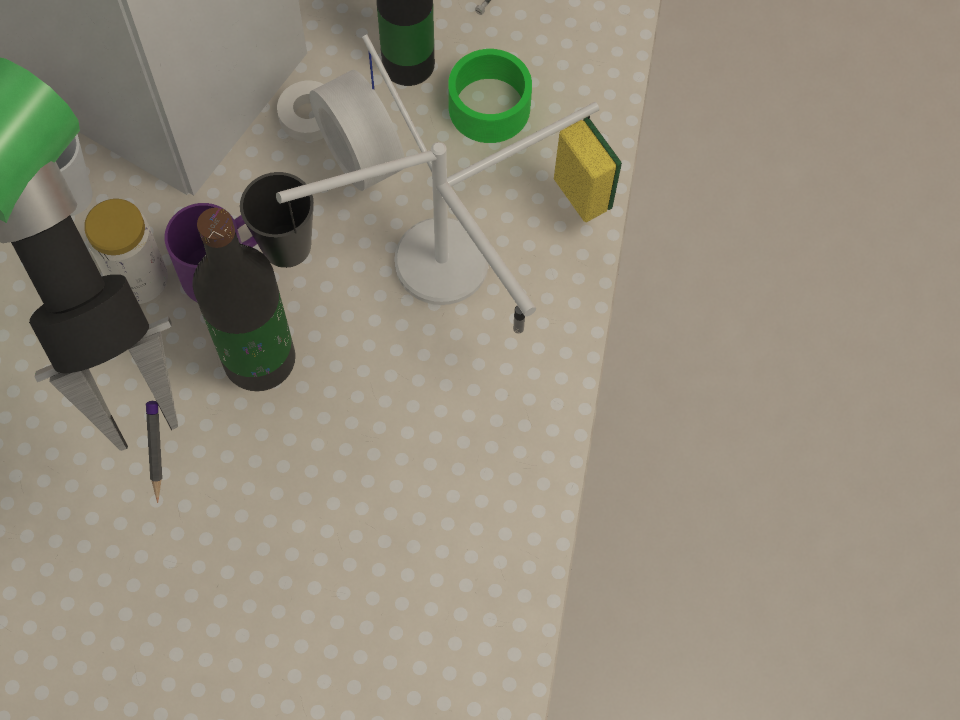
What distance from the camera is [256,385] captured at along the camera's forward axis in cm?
152.0

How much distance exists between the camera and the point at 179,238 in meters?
1.54

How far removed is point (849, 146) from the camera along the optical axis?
8.485 feet

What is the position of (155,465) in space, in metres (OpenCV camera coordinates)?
(-0.272, 0.088, 1.248)

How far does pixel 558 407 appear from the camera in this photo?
5.028 ft

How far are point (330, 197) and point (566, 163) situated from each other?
0.28 meters

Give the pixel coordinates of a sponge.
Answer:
(586, 169)

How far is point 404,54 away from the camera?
161.9 cm

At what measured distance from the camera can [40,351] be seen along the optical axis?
1549mm

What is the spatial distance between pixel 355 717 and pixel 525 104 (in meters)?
0.67

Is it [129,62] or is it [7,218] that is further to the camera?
[129,62]

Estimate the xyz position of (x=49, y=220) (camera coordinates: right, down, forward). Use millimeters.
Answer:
(-327, -106, 1131)

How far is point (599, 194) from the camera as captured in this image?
4.928 ft

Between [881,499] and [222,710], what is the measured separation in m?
1.28

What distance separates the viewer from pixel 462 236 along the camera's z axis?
159.0cm

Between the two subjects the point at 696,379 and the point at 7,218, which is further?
the point at 696,379

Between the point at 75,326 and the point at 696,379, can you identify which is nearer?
the point at 75,326

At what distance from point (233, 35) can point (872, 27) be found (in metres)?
1.54
